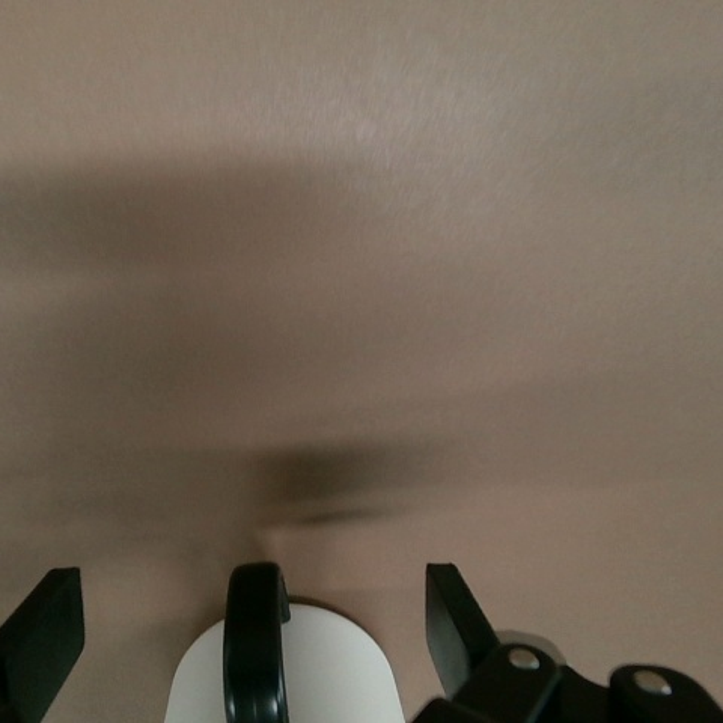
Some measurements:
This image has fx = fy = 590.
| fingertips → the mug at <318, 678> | 0.053 metres |
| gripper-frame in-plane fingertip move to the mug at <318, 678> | right: 0.019 metres and down: 0.046 metres |
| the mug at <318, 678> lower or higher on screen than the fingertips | lower |
